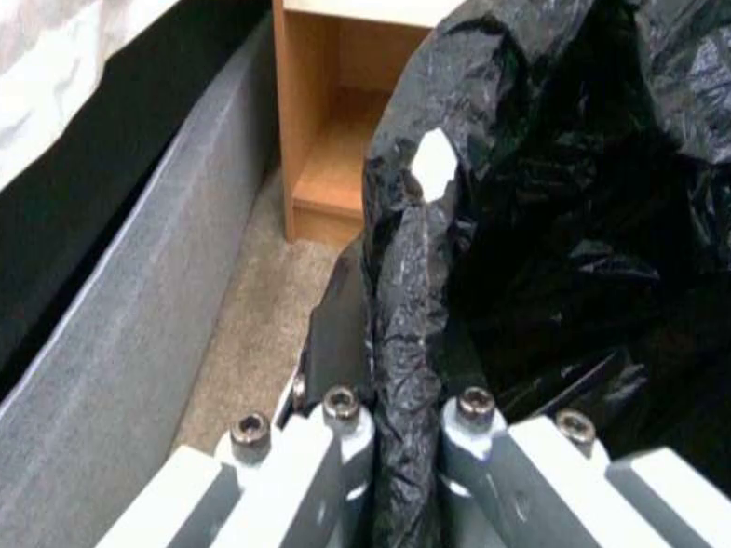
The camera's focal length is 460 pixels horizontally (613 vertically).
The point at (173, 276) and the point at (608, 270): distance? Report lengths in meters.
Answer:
0.425m
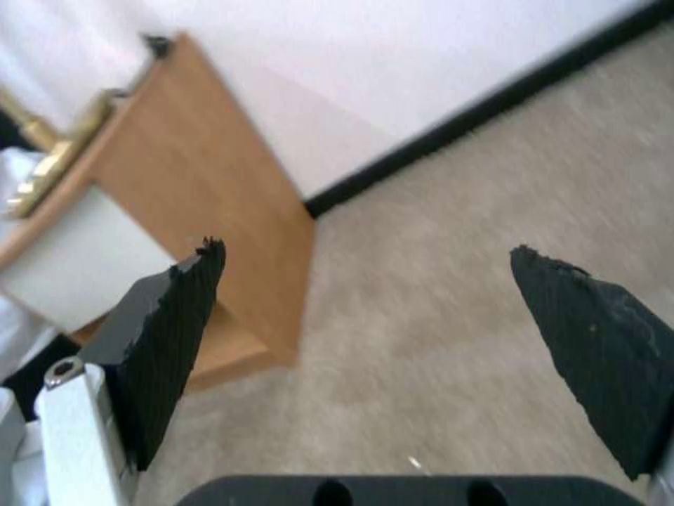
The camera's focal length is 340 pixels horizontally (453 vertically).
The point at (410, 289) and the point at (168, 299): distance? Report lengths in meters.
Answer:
0.568m
